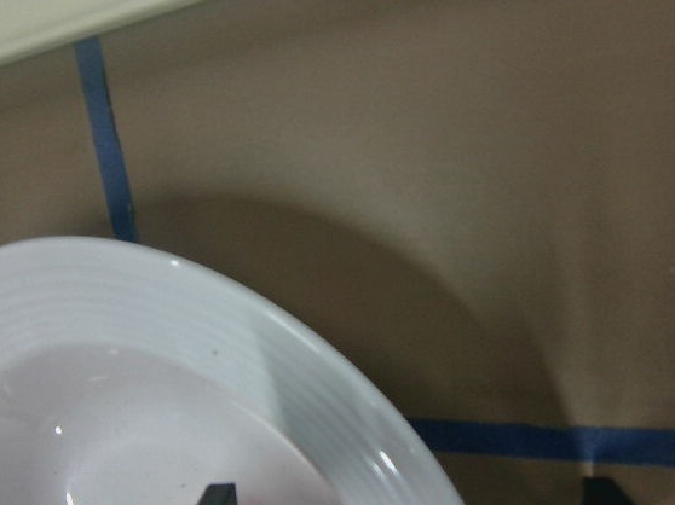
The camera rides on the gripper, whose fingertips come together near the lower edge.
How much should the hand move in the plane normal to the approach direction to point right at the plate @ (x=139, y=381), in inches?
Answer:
3.2 in to the left; 1.1 in up
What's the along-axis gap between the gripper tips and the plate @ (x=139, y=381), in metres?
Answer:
0.017 m
